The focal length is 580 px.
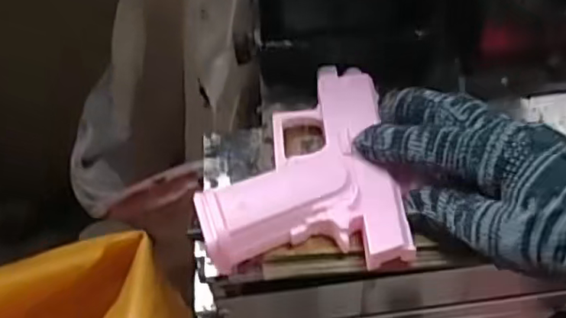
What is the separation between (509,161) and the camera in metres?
0.25

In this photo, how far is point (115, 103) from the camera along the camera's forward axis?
820mm

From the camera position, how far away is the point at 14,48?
50.11 inches

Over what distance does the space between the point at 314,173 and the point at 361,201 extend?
3.0 centimetres

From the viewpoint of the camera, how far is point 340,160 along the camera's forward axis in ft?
1.03

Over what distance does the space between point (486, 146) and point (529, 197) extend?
0.105ft

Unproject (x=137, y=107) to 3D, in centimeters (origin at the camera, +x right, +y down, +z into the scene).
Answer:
(-19.8, -6.7, 82.2)

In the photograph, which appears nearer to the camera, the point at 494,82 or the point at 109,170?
the point at 494,82

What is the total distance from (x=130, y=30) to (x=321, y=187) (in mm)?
565

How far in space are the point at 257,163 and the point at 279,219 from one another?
0.241 ft

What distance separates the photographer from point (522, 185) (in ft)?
0.80

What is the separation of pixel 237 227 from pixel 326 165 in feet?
0.20

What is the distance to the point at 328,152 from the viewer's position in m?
0.32

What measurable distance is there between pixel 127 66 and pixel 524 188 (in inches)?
25.82

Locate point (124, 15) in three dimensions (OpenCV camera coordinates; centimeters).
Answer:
(-20.2, -18.0, 78.4)

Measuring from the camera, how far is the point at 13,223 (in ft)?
4.55

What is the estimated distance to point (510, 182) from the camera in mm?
250

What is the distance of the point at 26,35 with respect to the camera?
128.5cm

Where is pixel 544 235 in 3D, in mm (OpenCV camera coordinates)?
(110, 33, 235)
